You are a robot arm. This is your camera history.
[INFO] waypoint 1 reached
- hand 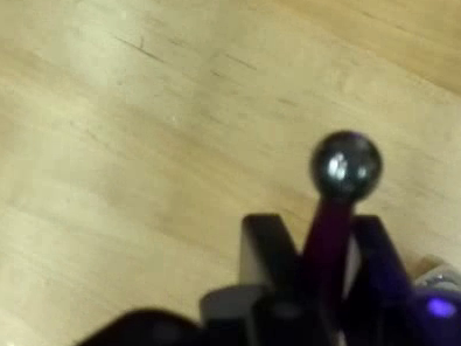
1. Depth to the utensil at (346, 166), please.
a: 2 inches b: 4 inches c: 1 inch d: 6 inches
d: 6 inches
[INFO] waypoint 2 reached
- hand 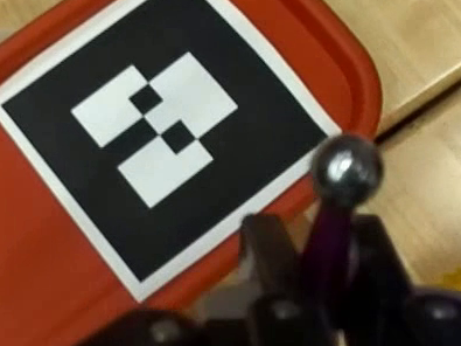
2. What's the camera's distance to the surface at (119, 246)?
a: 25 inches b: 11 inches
b: 11 inches
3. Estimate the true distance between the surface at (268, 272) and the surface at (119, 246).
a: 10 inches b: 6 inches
b: 6 inches
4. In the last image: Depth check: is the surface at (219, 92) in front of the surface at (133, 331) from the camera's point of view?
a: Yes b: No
b: No
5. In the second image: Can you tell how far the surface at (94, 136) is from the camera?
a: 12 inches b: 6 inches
a: 12 inches
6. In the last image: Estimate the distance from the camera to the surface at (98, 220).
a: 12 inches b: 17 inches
a: 12 inches
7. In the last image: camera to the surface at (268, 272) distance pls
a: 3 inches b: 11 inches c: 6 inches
c: 6 inches
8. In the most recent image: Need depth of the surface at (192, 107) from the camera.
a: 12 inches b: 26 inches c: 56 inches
a: 12 inches
